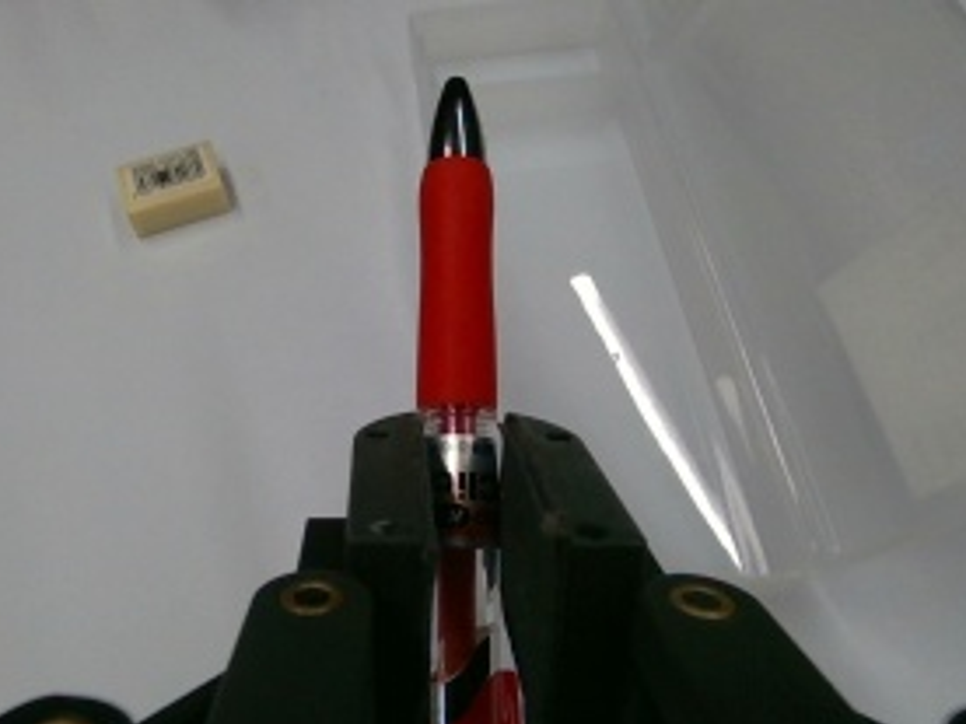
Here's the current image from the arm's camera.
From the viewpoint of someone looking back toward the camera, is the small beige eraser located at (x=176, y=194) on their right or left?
Right
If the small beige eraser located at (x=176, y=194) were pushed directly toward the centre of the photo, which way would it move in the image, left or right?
Right
